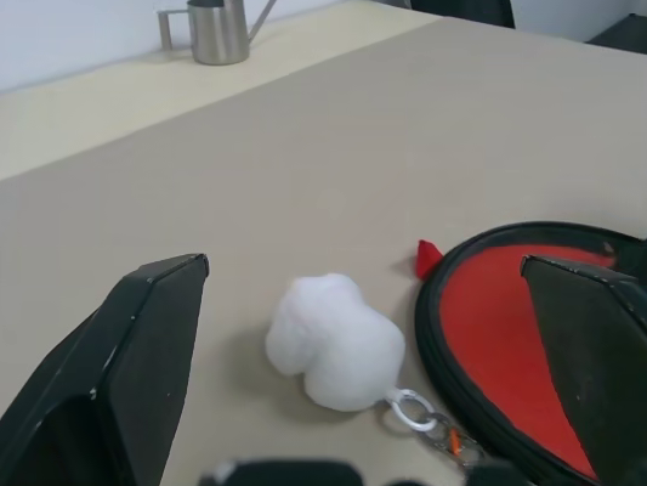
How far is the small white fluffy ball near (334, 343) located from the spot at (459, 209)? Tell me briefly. Roughly 0.170 meters.
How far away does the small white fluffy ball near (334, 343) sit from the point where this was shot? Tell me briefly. Maybe 0.211 meters.
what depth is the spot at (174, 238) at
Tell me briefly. 0.320 meters.
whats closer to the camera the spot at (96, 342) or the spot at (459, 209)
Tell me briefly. Looks like the spot at (96, 342).
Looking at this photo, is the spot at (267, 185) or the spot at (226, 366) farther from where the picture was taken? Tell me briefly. The spot at (267, 185), by depth.
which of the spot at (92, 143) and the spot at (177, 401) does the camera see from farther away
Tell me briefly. The spot at (92, 143) is the more distant one.
